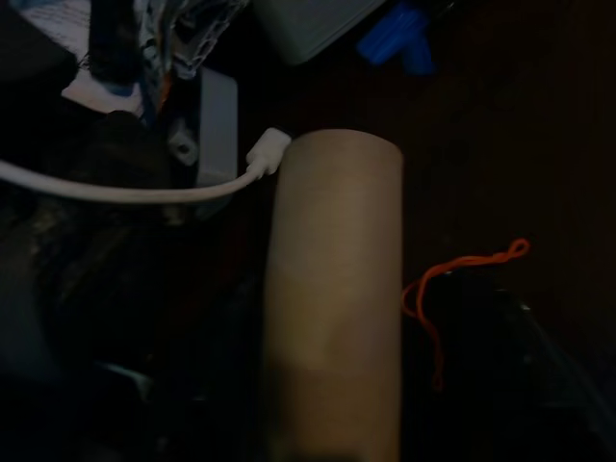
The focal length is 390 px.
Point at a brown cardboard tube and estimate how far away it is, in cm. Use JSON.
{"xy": [335, 290], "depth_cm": 8.3}
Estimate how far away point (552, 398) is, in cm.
6.4
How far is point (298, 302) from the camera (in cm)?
8.5
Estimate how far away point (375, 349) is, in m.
0.083
